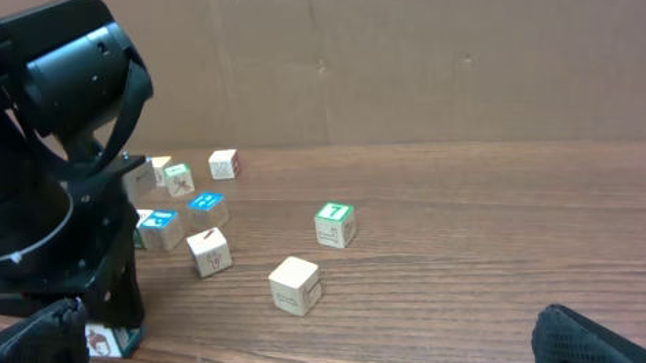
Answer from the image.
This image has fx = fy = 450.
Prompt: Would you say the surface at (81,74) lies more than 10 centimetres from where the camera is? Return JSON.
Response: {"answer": true}

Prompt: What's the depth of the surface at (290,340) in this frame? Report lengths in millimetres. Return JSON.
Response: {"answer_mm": 336}

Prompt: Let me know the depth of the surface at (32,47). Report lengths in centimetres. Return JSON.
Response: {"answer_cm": 21.5}

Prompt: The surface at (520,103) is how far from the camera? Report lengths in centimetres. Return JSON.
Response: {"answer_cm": 56.1}

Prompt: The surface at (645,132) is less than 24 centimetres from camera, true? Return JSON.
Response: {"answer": false}

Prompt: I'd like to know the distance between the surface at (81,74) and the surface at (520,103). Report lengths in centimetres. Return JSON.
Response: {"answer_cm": 50.5}

